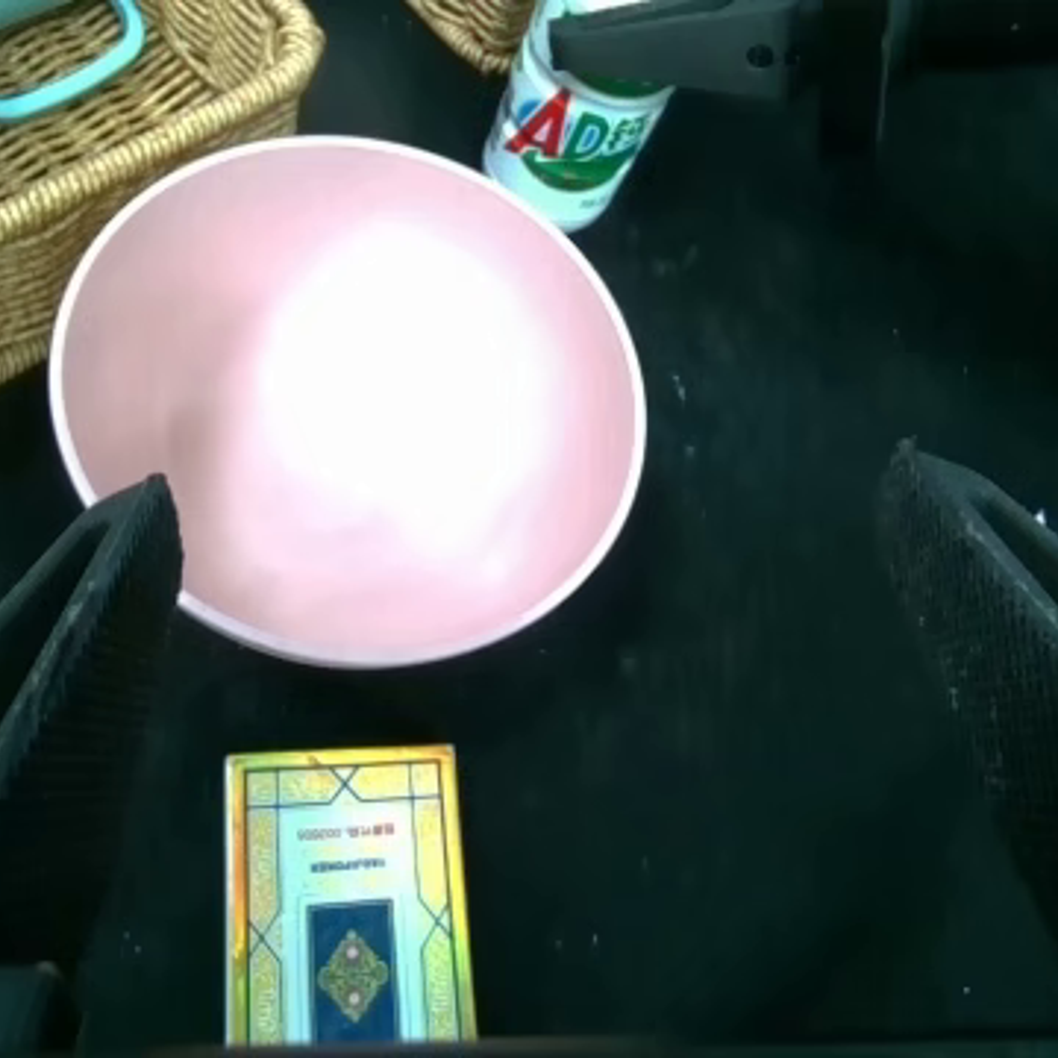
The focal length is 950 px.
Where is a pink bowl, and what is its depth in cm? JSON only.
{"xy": [342, 348], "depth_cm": 30.0}
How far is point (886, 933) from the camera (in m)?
0.281
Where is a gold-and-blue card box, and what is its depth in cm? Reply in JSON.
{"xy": [348, 924], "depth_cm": 23.7}
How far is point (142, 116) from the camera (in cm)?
32.8
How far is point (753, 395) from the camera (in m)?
0.350
